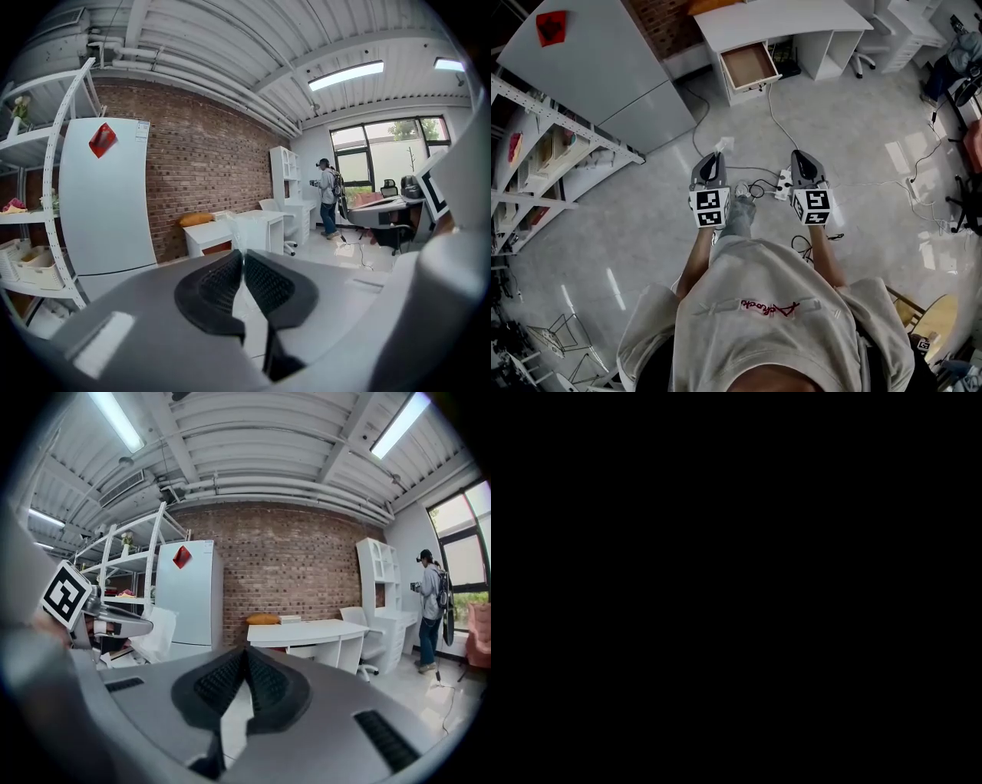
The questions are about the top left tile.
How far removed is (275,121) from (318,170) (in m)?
1.723

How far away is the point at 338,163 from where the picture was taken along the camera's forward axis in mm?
2666

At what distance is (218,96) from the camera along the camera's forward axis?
136.1 cm

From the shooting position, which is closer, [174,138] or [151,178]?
[151,178]

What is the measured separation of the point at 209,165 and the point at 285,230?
4.731 feet

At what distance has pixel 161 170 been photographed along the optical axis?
3.438 feet

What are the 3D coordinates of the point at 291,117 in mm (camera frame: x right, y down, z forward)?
(1238, -2043, 2615)

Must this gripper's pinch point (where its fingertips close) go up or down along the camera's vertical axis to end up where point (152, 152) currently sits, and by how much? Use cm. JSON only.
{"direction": "up", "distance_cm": 48.6}

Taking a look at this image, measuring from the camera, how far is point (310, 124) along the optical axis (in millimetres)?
2699

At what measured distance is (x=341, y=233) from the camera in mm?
2163

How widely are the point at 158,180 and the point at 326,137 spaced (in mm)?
3729

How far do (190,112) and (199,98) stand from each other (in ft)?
1.066

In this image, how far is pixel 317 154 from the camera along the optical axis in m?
2.777

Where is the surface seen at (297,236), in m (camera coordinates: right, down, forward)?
(0.966, 0.760, 1.942)

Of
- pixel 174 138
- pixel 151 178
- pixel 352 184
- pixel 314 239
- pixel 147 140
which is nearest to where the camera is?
pixel 147 140

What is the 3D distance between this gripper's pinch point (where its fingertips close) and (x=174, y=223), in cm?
128.6

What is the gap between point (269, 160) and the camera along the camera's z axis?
2391 mm

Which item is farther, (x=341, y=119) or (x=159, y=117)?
(x=341, y=119)

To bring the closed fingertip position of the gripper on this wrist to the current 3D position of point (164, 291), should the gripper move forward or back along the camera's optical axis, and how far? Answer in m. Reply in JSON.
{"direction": "back", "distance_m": 0.065}

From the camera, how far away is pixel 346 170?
2571 millimetres

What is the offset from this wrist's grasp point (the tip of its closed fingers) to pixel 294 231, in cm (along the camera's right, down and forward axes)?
(78.8, 53.8, 161.0)

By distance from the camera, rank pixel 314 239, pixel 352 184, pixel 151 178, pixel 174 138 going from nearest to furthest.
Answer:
pixel 151 178 → pixel 174 138 → pixel 314 239 → pixel 352 184

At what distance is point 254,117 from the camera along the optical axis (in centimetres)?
208.8

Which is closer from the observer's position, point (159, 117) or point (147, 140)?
point (147, 140)

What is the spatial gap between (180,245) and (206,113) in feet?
5.710

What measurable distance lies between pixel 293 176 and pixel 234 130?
157.8 centimetres

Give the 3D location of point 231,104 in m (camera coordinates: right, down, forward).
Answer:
(-0.217, -1.526, 1.666)
